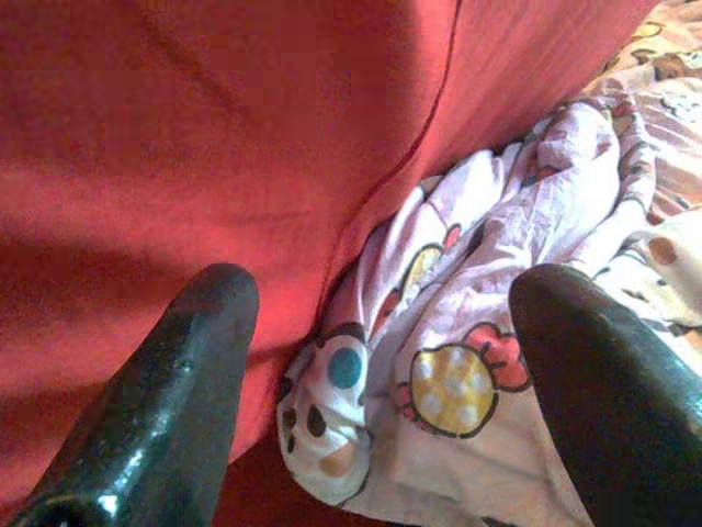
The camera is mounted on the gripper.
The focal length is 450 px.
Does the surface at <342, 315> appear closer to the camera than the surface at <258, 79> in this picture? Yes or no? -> no
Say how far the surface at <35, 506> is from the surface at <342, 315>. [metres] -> Roughly 0.255 m.
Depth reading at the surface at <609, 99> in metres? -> About 0.611 m.
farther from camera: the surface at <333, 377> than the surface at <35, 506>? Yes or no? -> yes
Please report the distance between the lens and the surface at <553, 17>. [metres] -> The depth is 0.273 m.
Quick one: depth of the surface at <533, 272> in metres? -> Somewhere near 0.094 m.
